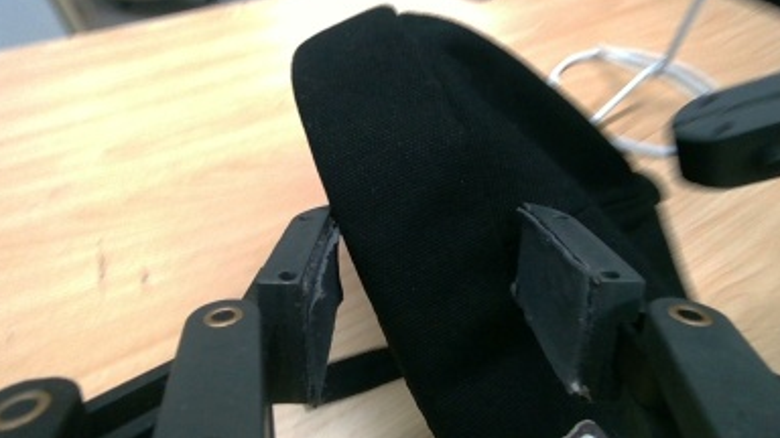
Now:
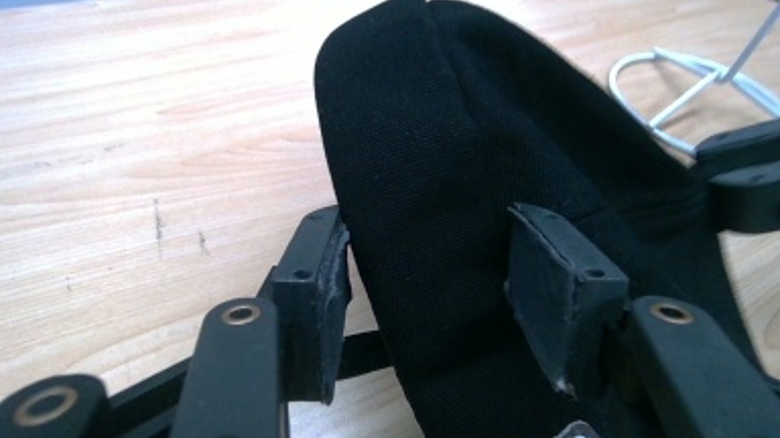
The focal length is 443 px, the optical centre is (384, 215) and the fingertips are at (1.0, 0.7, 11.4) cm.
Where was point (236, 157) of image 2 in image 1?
[179, 191]
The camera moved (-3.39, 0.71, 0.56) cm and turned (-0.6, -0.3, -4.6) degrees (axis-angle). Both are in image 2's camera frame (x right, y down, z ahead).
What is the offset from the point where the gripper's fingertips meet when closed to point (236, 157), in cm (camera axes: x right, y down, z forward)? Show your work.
Same point in image 1: (179, 191)
Lens distortion: small
Without the rotation = (179, 191) rotated by (0.6, 0.3, 4.6) degrees = (184, 170)
Disparity in x = 184 - 236 = -52 px
Pixels from centre = 184 - 384 = -200 px
Depth = (focal length * move right - pixels from centre * move ahead) / disparity = (443 * (-3.39) - (-200) * 0.56) / (-52) = (-1501.77 - (-112)) / (-52) = -1389.77 / (-52) = 26.7 cm
Right of the camera = (x - centre x) * depth / focal length = (236 - 384) * 26.7 / 443 = -8.9 cm
Down from the camera = (y - centre y) * depth / focal length = (157 - 215) * 26.7 / 443 = -3.5 cm
From the fingertips = (right, down, depth) - fingertips = (-8.9, -3.5, 26.7) - (1.0, 0.7, 11.4) = (-9.9, -4.2, 15.3) cm
Between the fingers? no
